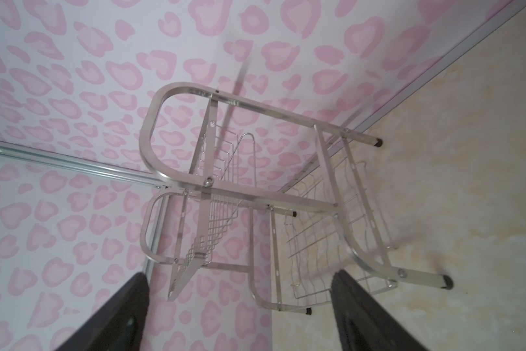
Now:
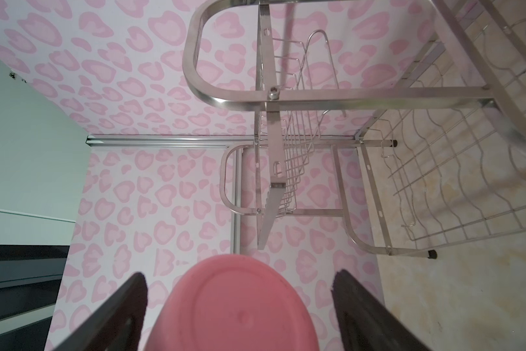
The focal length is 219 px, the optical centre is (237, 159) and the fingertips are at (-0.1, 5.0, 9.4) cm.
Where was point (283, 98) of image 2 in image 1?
[215, 186]
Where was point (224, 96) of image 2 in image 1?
[169, 173]
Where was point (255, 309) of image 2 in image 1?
out of view
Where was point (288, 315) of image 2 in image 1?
out of view
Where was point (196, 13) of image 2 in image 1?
[159, 91]
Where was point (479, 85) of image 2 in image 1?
[332, 202]
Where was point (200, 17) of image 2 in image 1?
[162, 96]
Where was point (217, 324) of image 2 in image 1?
out of view
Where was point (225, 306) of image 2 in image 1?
out of view
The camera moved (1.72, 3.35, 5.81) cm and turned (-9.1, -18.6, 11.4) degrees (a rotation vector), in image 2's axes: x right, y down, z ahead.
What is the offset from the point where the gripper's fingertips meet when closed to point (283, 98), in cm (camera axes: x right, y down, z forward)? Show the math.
Same point in image 1: (215, 186)
Lens distortion: small, but non-square pixels can throw off triangulation
Depth by eye: about 18.2 cm
Right of the camera: about 3.9 cm
Down from the camera: about -4.8 cm
Offset = (right, down, depth) - fingertips = (3.9, -4.8, 18.2) - (-0.1, 5.0, 9.4) = (4.0, -9.8, 8.8) cm
Would the fingertips close on that exact spot? no
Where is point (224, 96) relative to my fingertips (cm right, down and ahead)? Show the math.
Same point in image 1: (169, 173)
Lens distortion: small, but non-square pixels can throw off triangulation
Depth by eye: about 18.8 cm
Right of the camera: about -1.1 cm
Down from the camera: about -5.1 cm
Offset = (right, down, depth) - fingertips = (-1.1, -5.1, 18.8) - (-0.1, 5.0, 9.4) = (-1.0, -10.1, 9.4) cm
Would the fingertips close on that exact spot? no
